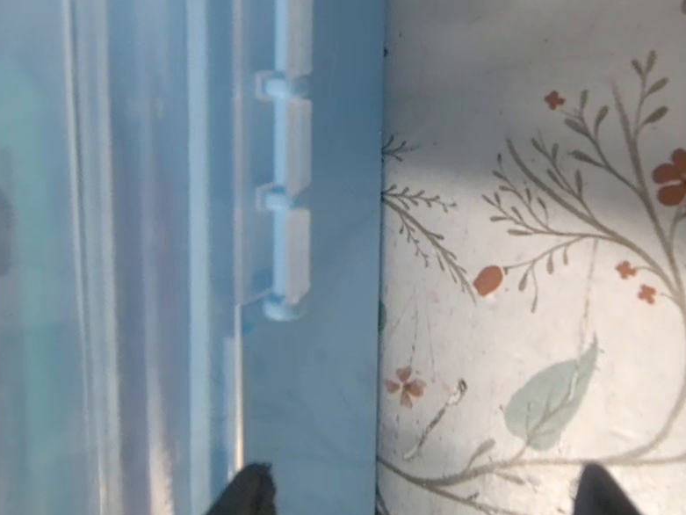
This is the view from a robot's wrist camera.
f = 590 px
lens-to-point at [403, 401] distance (m): 0.168
the point at [465, 123] observed depth (m): 0.141
lens-to-point at [559, 272] distance (m): 0.139
